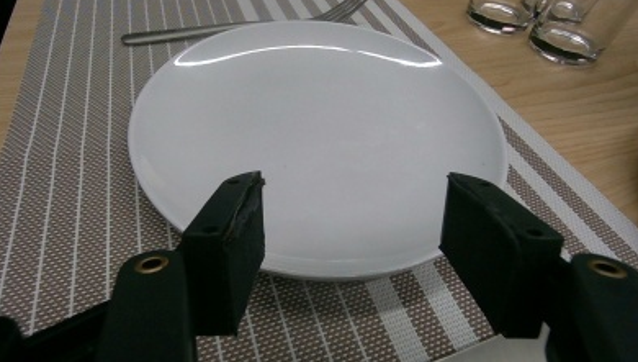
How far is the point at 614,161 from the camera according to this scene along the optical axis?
0.217 metres

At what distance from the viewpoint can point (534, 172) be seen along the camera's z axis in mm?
205

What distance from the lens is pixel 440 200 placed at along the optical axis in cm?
17.7

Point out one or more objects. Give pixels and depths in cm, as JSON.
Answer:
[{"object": "striped placemat", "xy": [53, 185], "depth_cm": 17.4}, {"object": "white plate", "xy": [316, 136], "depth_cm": 20.3}]

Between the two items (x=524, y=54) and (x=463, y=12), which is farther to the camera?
(x=463, y=12)

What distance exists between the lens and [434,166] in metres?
0.195

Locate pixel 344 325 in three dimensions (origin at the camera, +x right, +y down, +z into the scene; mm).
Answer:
(10, 58, 142)

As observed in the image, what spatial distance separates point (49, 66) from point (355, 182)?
21.8cm

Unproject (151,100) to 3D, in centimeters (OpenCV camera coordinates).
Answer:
(-9.1, -4.4, 19.3)

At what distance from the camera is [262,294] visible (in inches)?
5.81

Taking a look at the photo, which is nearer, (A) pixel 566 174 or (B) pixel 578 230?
(B) pixel 578 230

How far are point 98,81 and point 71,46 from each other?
0.166ft

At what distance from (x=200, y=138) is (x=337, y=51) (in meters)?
0.121

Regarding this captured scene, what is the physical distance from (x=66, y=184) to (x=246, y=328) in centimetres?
11.8

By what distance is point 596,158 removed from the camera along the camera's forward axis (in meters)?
0.218

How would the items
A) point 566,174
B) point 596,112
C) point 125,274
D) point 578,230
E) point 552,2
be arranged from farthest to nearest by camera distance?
point 552,2
point 596,112
point 566,174
point 578,230
point 125,274

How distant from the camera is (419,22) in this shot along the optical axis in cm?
31.6

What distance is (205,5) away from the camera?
304mm
